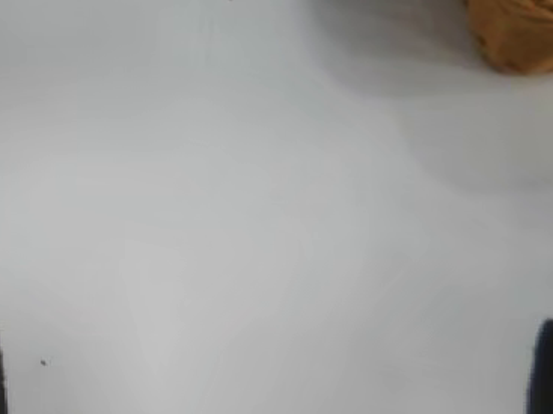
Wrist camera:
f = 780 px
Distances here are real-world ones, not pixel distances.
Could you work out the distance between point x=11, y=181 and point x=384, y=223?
18.2 centimeters

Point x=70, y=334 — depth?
34.6 centimeters

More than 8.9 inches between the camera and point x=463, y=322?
yes

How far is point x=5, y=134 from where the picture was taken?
37.8 centimeters

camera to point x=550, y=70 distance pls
41.7 centimeters

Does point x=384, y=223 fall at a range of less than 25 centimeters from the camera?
no

